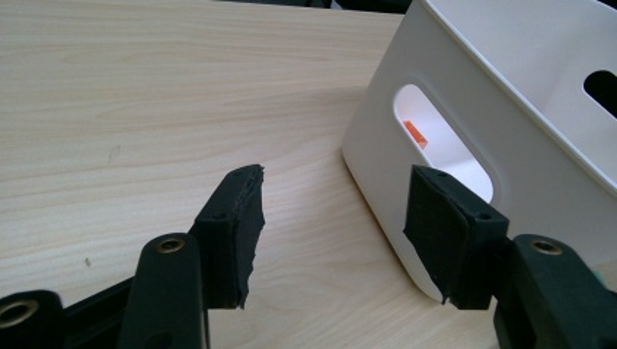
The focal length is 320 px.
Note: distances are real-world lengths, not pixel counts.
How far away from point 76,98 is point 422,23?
25.6 cm

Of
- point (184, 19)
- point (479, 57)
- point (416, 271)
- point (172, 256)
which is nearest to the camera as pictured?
point (172, 256)

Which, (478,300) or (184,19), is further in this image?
(184,19)

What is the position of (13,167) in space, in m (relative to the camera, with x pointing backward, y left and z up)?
(-0.202, 0.190, 0.004)

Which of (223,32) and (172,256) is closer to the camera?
(172,256)

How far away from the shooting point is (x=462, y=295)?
0.255 ft

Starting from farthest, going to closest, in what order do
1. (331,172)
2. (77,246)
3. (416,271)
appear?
(331,172) → (416,271) → (77,246)

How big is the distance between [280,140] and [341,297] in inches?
5.49

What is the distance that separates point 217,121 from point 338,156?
11.1 cm

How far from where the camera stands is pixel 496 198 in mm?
153

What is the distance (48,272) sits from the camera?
17.5cm

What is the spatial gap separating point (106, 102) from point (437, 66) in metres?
0.244

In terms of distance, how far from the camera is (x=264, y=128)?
0.928ft

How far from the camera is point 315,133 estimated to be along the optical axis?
0.978ft

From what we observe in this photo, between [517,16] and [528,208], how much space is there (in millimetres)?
209

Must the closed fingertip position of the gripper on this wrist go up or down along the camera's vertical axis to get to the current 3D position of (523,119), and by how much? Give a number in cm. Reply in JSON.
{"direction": "up", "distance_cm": 3.1}

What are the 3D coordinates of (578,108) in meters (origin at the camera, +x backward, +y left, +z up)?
(-0.319, -0.275, 0.068)

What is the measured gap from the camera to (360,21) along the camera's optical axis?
0.460 meters

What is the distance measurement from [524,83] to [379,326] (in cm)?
30.7

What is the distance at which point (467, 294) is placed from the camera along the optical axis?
7.7cm

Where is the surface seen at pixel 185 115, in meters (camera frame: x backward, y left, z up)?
(-0.266, 0.104, 0.050)

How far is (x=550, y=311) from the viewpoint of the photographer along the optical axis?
5.1cm

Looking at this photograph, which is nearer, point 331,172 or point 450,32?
point 450,32

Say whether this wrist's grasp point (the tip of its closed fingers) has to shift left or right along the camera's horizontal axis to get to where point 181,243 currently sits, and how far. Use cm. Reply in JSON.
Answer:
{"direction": "left", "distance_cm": 3.8}

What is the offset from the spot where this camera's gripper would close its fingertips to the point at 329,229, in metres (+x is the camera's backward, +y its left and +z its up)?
(-0.129, -0.007, -0.034)

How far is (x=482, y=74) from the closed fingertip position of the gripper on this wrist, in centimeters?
9.5

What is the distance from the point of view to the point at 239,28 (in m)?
0.361
